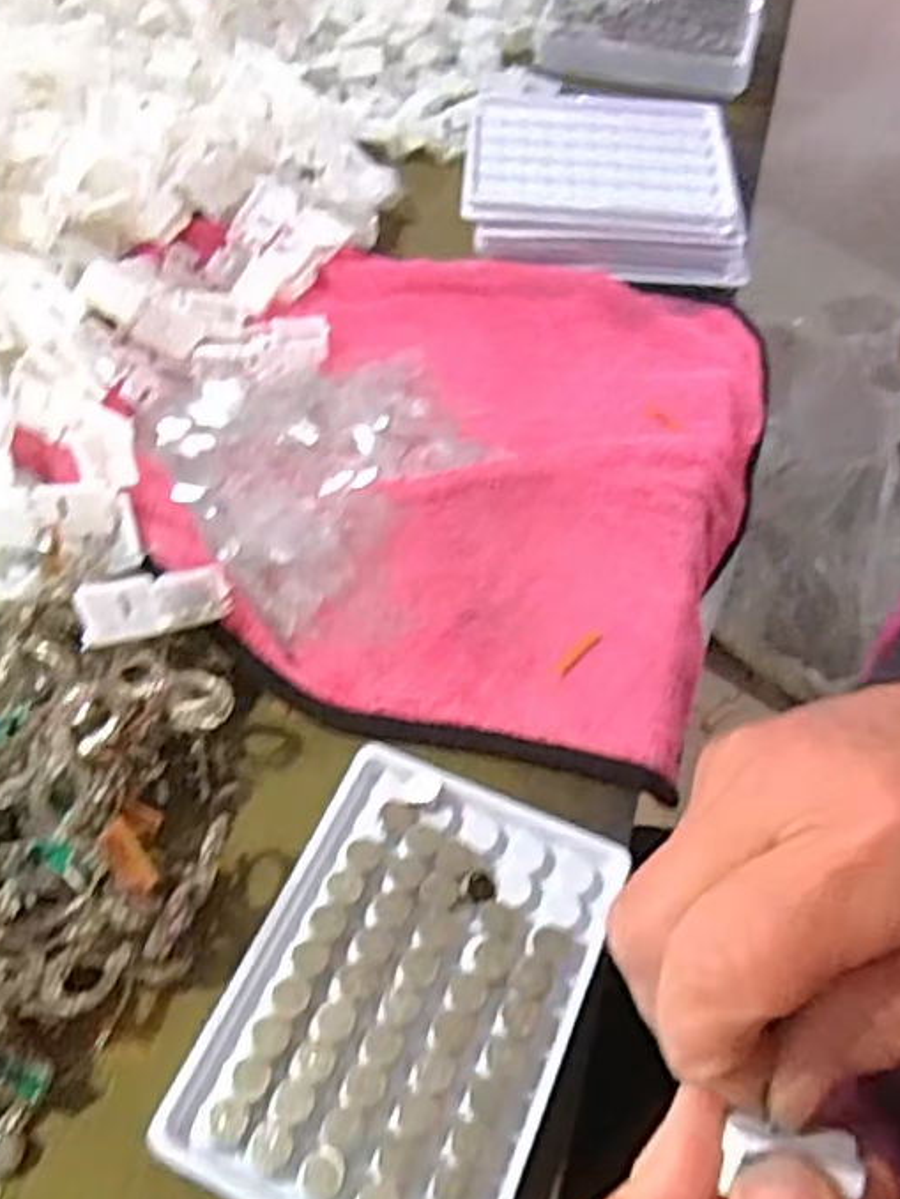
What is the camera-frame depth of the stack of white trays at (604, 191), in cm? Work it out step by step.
Edges: (461, 186), (745, 215)
True size parallel to the image plane: about 14.8 cm
Size in the image = sqrt((745 - 461)^2 + (215 - 186)^2) = 285 px
Focal length: about 1030 px
Distance from the camera = focal length * true size / size in the image = 1030 * 14.8 / 285 = 53.5 cm
